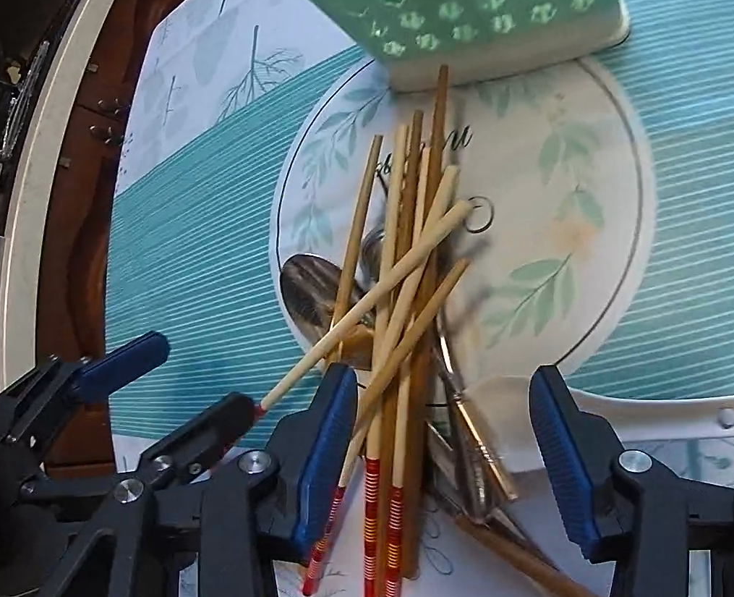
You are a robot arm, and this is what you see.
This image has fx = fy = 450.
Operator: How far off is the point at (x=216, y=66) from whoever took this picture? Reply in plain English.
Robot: Along the camera's viewing axis, the point at (x=216, y=66) is 30.4 centimeters out.
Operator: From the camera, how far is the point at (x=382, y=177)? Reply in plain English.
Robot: Relative to the camera, the point at (x=382, y=177) sits at a depth of 19.9 centimeters.
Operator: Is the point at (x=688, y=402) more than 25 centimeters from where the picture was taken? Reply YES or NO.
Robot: NO
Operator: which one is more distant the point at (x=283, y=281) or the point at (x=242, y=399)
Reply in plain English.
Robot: Between the point at (x=283, y=281) and the point at (x=242, y=399), the object deeper in the scene is the point at (x=283, y=281).
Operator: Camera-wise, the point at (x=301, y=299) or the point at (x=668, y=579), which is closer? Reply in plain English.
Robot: Between the point at (x=301, y=299) and the point at (x=668, y=579), the one more in the foreground is the point at (x=668, y=579).
